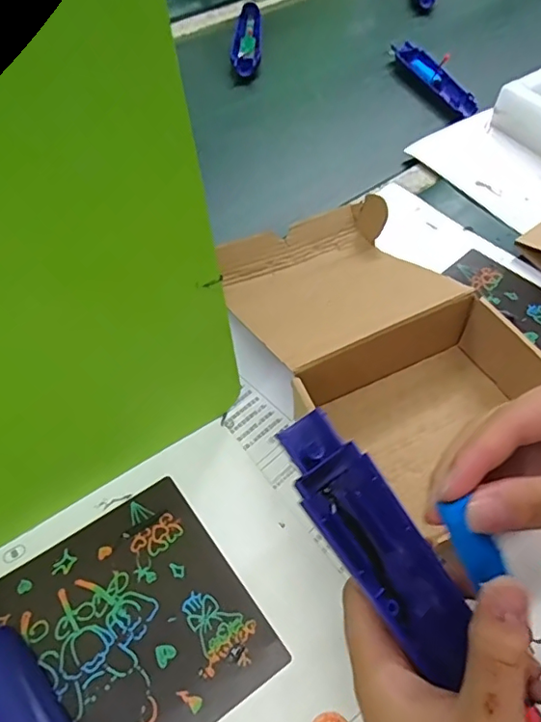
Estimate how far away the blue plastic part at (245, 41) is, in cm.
72.8
